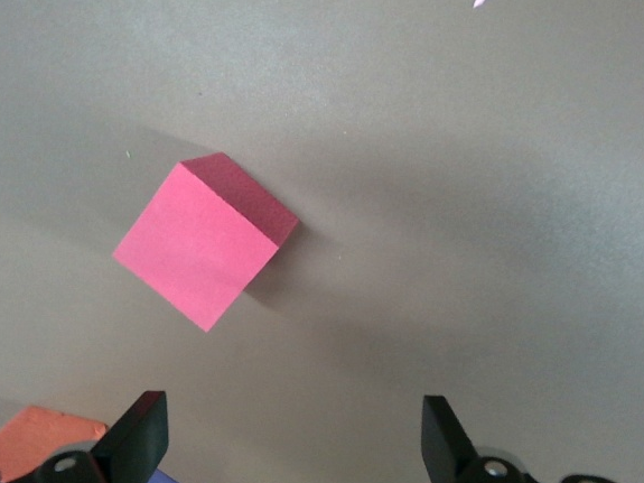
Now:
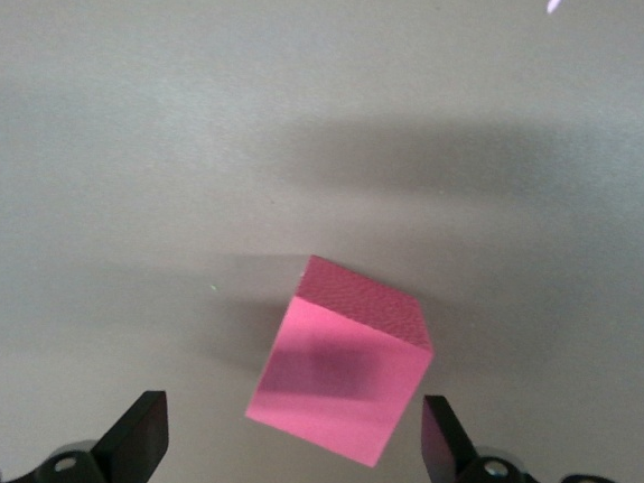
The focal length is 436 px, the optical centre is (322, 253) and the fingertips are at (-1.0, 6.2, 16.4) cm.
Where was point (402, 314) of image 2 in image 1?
[274, 218]
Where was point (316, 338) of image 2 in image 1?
[187, 206]
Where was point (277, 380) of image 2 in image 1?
[145, 232]
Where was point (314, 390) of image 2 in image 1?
[174, 250]
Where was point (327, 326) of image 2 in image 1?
[199, 197]
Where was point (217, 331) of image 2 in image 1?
[120, 193]
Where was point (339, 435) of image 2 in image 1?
[186, 296]
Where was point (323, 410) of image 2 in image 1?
[177, 270]
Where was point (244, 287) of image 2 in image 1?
[155, 162]
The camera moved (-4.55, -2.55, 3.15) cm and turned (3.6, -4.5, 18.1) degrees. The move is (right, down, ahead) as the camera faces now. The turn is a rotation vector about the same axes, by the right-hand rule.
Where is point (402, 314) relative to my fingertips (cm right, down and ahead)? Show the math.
In image 1: (274, 218)
Lens distortion: small
Without the rotation = (274, 218) rotated by (-3.6, 4.5, -18.1) degrees = (304, 256)
Disparity in x = 304 − 402 = -98 px
Pixels from centre = 304 − 322 = -18 px
Depth = (focal length × move right − pixels from centre × move ahead) ÷ disparity = (436 × (-4.55) − (-18) × 3.15) ÷ (-98) = (-1983.8 − (-56.7)) ÷ (-98) = -1927.1 ÷ (-98) = 19.7 cm
Right of the camera = (x − centre x) × depth ÷ focal length = (402 − 322) × 19.7 ÷ 436 = 3.6 cm
Down from the camera = (y − centre y) × depth ÷ focal length = (314 − 253) × 19.7 ÷ 436 = 2.8 cm
From the fingertips = (right, down, depth) − fingertips = (3.6, 2.8, 19.7) − (-1.0, 6.2, 16.4) = (4.6, -3.4, 3.3) cm
Would the fingertips close on that exact spot? no
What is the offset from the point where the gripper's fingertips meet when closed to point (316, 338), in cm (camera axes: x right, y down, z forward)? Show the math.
In image 1: (187, 206)
Lens distortion: small
Without the rotation = (187, 206) rotated by (-3.6, 4.5, -18.1) degrees = (220, 272)
Disparity in x = 220 − 316 = -96 px
Pixels from centre = 220 − 322 = -102 px
Depth = (focal length × move right − pixels from centre × move ahead) ÷ disparity = (436 × (-4.55) − (-102) × 3.15) ÷ (-96) = (-1983.8 − (-321.3)) ÷ (-96) = -1662.5 ÷ (-96) = 17.3 cm
Right of the camera = (x − centre x) × depth ÷ focal length = (316 − 322) × 17.3 ÷ 436 = -0.2 cm
Down from the camera = (y − centre y) × depth ÷ focal length = (338 − 253) × 17.3 ÷ 436 = 3.4 cm
From the fingertips = (right, down, depth) − fingertips = (-0.2, 3.4, 17.3) − (-1.0, 6.2, 16.4) = (0.8, -2.8, 0.9) cm
Would the fingertips close on that exact spot? no
